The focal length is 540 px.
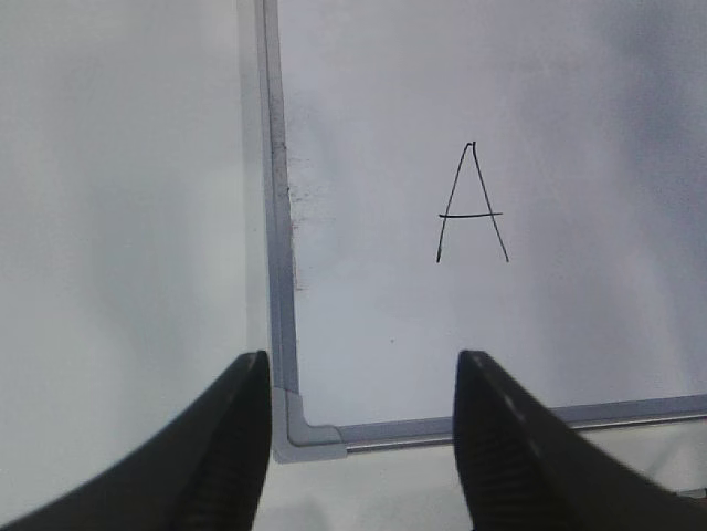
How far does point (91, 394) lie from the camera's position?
34.5cm

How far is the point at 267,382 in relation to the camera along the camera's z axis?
11.3cm

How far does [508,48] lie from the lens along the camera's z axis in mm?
459

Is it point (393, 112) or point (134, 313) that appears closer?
point (134, 313)

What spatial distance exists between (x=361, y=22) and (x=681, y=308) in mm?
332

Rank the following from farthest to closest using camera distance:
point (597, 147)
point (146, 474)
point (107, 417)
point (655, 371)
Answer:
point (597, 147)
point (655, 371)
point (107, 417)
point (146, 474)

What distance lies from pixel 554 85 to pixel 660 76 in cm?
9.7

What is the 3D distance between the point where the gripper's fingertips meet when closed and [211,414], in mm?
41

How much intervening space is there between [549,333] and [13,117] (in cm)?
41.4

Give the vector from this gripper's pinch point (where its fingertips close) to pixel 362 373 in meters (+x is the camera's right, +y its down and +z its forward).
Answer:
(0.004, 0.053, 0.243)

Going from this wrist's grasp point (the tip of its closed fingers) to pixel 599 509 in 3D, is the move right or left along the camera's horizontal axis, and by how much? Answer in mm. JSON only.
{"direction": "right", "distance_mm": 27}

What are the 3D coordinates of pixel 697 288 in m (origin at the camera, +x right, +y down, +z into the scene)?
(0.257, 0.031, 0.410)

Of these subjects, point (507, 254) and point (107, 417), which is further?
point (507, 254)

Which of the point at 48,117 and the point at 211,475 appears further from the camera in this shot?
the point at 48,117

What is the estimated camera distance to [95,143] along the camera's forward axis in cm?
39.7

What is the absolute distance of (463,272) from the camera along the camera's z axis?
15.48 inches

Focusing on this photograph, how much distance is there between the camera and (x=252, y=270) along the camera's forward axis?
380mm

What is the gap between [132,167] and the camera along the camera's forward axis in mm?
395

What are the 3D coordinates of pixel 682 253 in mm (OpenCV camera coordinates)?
(250, 5, 417)

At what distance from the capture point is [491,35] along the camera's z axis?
46.1 centimetres

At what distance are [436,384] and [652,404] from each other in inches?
5.97

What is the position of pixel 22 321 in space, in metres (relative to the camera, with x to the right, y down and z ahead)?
(-0.214, 0.048, 0.355)

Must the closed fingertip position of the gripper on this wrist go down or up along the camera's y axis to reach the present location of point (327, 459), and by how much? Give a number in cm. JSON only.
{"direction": "down", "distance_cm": 10.4}

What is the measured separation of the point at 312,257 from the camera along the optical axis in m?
0.39

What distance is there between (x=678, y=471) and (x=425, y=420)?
177mm

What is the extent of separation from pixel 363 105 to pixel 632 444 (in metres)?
0.31

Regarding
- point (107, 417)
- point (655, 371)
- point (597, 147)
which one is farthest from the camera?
point (597, 147)
